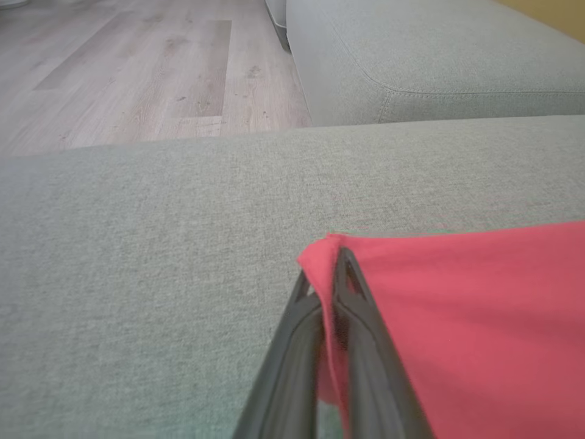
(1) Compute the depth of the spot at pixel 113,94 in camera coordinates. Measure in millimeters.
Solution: 1169 millimeters
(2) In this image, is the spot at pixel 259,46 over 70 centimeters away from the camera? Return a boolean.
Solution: true
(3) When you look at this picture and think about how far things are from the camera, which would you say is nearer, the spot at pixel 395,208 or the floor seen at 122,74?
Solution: the spot at pixel 395,208
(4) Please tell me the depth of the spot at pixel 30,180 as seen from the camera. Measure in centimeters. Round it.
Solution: 23 centimeters
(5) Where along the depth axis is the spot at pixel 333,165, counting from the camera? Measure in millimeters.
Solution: 213 millimeters
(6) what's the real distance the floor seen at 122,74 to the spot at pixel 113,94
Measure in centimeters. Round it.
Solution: 20 centimeters
